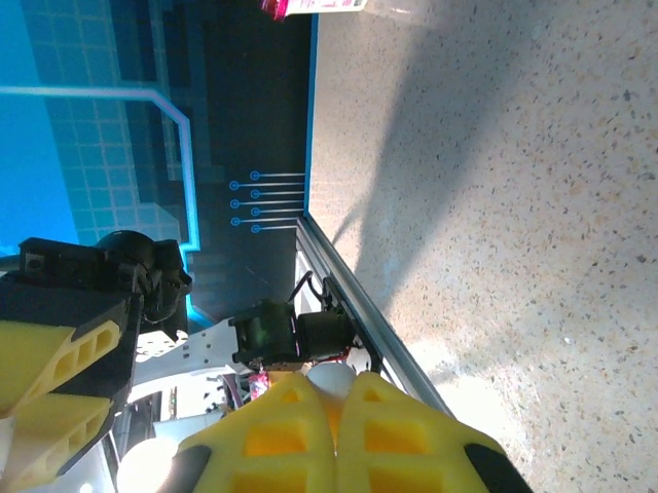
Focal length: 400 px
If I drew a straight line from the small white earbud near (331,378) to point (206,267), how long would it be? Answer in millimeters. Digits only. 769
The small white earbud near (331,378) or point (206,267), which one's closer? small white earbud near (331,378)
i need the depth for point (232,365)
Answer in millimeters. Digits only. 495
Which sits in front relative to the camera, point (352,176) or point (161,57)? point (352,176)
